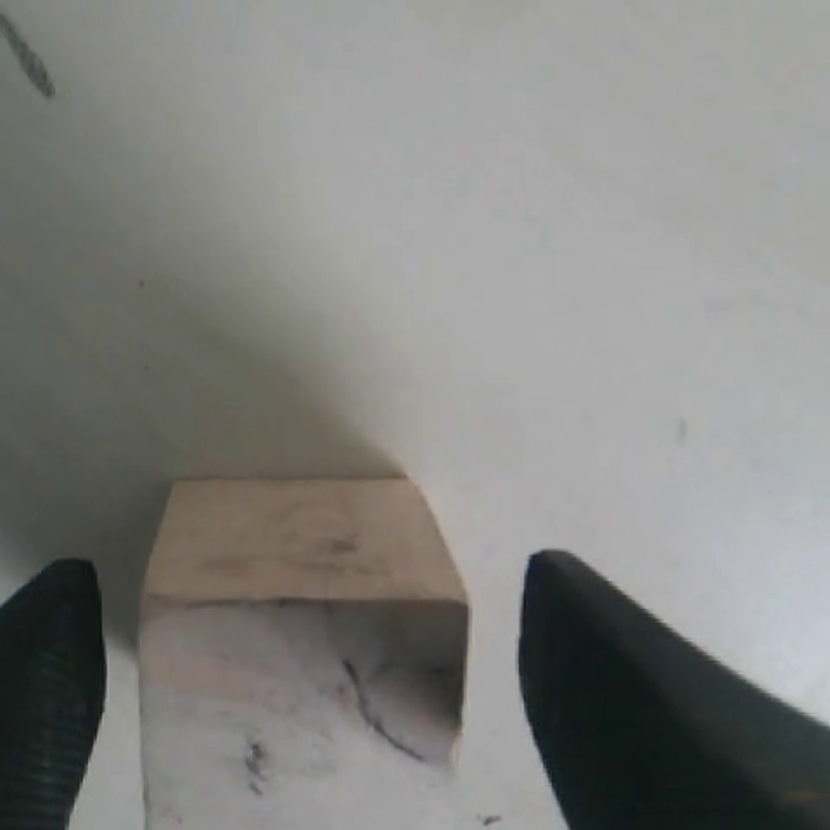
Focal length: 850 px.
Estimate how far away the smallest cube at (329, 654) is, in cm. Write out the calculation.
True size ≈ 4.0 cm
Edge pixels: (139, 654), (467, 654)
Apparent size = 467 − 139 = 328 px
Depth = focal length × true size / apparent size = 850 × 4.0 / 328 = 10.4 cm
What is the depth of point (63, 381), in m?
0.134
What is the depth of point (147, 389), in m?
0.135
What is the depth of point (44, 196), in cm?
12.6
